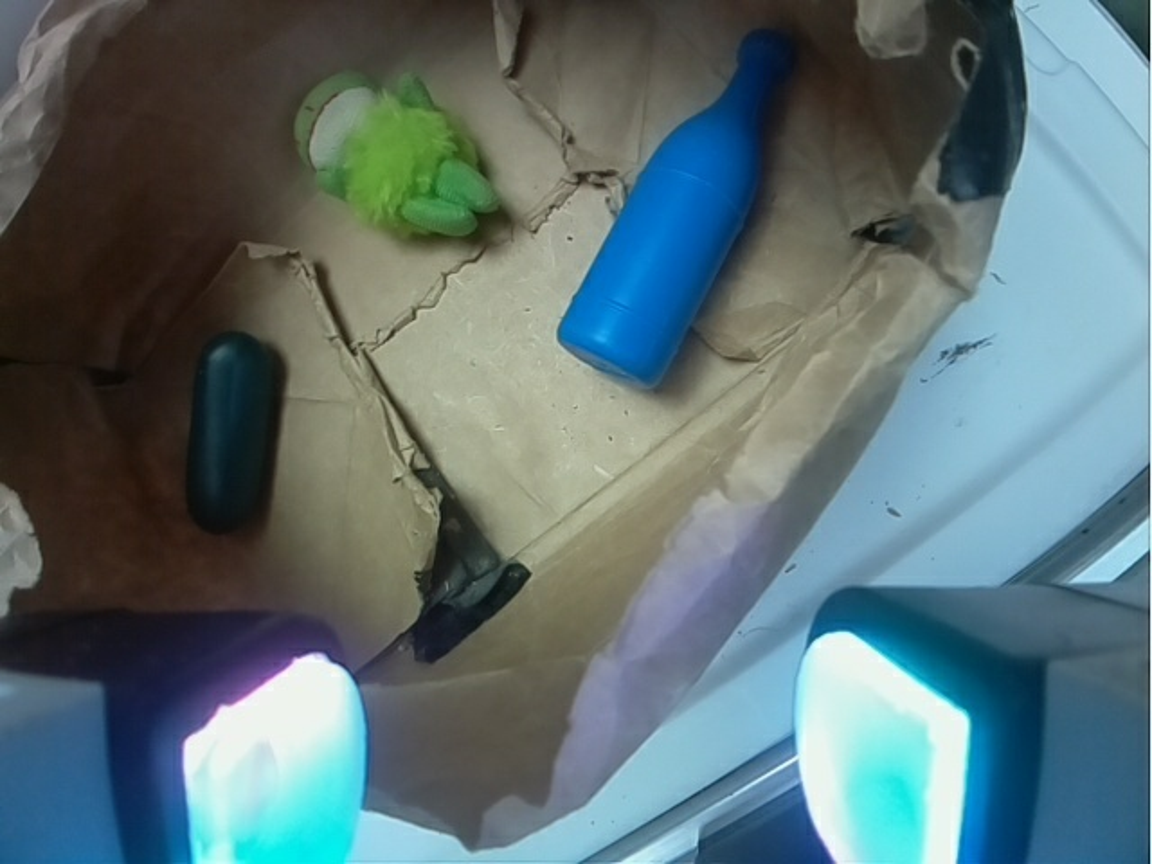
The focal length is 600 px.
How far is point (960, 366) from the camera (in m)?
0.169
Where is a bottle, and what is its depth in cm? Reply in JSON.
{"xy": [675, 227], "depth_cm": 15.8}
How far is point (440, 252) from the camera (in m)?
0.209
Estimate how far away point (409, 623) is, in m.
0.209
